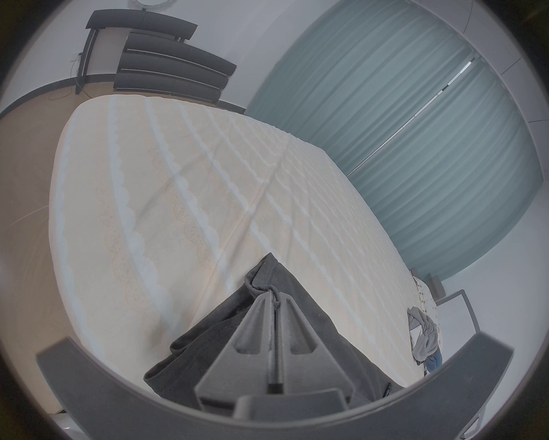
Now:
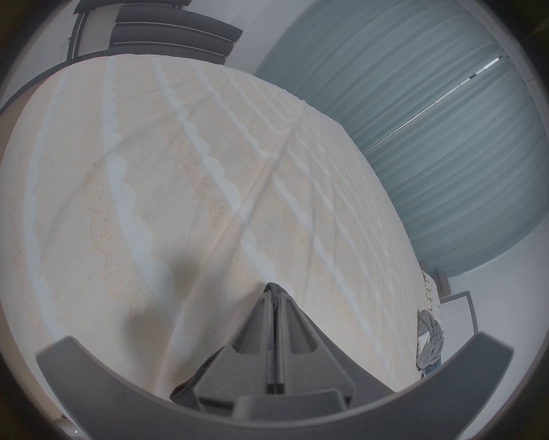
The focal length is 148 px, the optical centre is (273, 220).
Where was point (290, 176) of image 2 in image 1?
[276, 195]
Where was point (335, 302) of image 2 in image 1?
[310, 272]
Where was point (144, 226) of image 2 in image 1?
[201, 214]
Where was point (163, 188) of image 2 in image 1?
[208, 198]
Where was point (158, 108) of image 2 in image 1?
[194, 150]
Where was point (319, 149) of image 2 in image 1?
[300, 175]
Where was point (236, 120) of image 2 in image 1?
[241, 159]
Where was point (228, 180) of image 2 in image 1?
[240, 196]
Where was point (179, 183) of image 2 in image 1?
[216, 196]
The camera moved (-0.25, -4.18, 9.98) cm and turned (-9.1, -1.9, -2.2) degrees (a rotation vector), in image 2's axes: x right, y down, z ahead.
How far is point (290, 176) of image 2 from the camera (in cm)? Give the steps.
In image 1: (276, 195)
Lens distortion: small
Corrected for the turn = (276, 195) rotated by (9.1, 1.9, 2.2) degrees = (283, 170)
Parallax in x = 283 − 290 = -7 px, too small to triangulate
Depth by eye ≈ 19.3 cm
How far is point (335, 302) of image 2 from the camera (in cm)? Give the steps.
In image 1: (310, 272)
Lens distortion: too large to triangulate
Depth by eye ≈ 14.9 cm
